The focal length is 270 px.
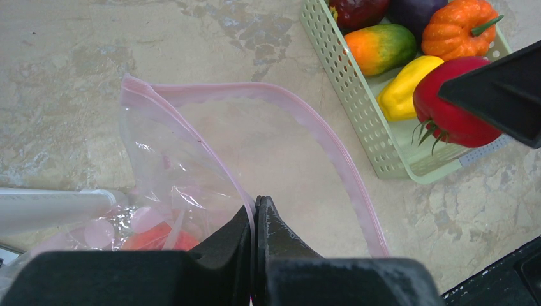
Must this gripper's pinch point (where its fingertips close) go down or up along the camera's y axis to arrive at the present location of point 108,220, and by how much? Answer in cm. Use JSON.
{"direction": "down", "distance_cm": 4.5}

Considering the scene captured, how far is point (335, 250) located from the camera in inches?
14.01

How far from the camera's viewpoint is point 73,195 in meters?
0.23

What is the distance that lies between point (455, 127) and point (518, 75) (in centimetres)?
5.8

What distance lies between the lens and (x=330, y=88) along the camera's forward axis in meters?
0.39

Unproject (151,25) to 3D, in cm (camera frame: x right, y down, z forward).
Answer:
(-16.7, -17.5, 36.7)

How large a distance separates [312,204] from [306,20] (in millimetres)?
252

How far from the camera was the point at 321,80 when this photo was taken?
0.39 metres

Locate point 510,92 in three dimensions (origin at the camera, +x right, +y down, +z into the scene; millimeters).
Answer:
(152, -41, 175)

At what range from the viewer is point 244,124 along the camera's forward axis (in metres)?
0.36

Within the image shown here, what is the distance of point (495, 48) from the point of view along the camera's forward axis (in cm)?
35.4

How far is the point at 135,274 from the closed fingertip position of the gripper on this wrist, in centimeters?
11.8

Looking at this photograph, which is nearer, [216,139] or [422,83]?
[422,83]

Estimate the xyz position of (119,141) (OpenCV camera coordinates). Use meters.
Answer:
(-0.192, -0.017, 0.337)

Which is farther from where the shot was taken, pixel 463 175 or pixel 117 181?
pixel 463 175

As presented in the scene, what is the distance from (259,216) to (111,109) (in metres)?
0.32

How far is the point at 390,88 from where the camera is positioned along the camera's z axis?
35.1 cm

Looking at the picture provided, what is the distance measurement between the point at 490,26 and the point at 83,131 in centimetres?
51.1

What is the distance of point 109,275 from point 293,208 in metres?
0.33

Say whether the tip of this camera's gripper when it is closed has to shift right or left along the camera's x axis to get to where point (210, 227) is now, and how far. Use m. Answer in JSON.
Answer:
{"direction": "left", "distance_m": 0.071}

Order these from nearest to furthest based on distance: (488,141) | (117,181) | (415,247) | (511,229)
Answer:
1. (488,141)
2. (117,181)
3. (415,247)
4. (511,229)

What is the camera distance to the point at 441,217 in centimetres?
38.4

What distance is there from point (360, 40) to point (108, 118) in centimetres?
33.3

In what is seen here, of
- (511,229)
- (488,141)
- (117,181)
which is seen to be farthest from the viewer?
(511,229)

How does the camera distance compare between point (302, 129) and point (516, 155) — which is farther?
point (516, 155)

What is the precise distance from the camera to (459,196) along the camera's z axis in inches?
15.48

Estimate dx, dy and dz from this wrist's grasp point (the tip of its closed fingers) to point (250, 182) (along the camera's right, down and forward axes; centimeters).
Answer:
(-2.3, 1.1, 20.6)
